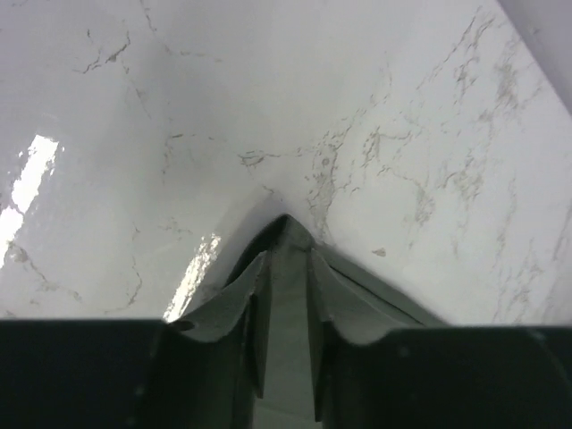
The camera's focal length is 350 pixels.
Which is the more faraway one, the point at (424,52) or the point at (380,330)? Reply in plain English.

I think the point at (424,52).

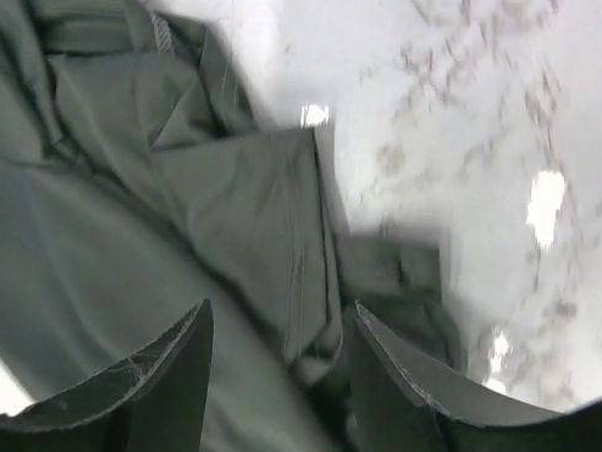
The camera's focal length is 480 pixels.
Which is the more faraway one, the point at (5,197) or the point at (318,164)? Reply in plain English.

I think the point at (5,197).

